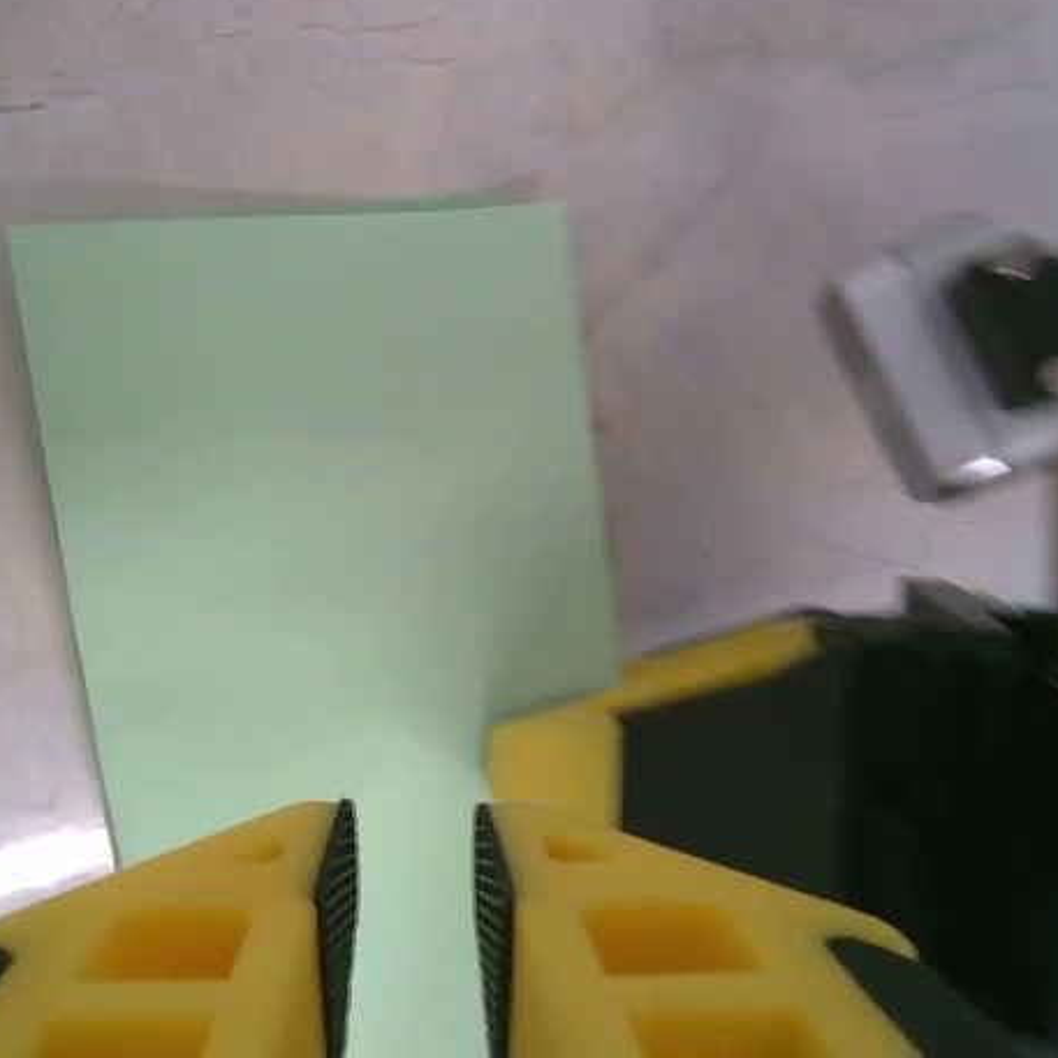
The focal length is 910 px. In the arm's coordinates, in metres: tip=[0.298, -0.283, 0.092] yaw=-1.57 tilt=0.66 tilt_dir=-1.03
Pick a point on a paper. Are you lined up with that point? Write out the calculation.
Paper: pixel (306, 480)
Where the gripper would land if it went straight down: (167, 665)
Gap right in the picture ~ 0.026 m
Gap up in the picture ~ 0.030 m
Picture right, in the arm's axes = (cos(yaw), sin(yaw)) = (cos(-1.57), sin(-1.57)) = (0.001, -1.000)
Picture up, in the arm's axes = (-sin(yaw), cos(yaw)) = (1.000, 0.001)
Move = gap right * picture right + gap up * picture up = 0.026 * (0.001, -1.000) + 0.030 * (1.000, 0.001) = (0.030, -0.026) m
Goal = tip + move = (0.298, -0.283) + (0.030, -0.026) = (0.328, -0.309) m
Distance to move = sqrt(0.030**2 + (-0.026)**2) = 0.040 m
Lined up (within 0.02 m)? 0.040 >= 0.02, so no
